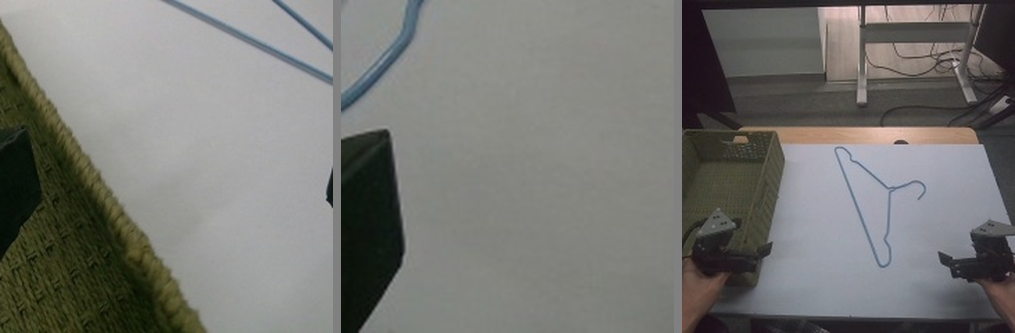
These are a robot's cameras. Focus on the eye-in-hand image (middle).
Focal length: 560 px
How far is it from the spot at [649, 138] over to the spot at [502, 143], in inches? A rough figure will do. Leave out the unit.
2

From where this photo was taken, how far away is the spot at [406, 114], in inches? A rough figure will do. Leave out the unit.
8

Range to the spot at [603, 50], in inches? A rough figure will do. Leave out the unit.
8

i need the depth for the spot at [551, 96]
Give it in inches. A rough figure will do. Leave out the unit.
8

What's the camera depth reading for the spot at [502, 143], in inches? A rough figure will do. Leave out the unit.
8

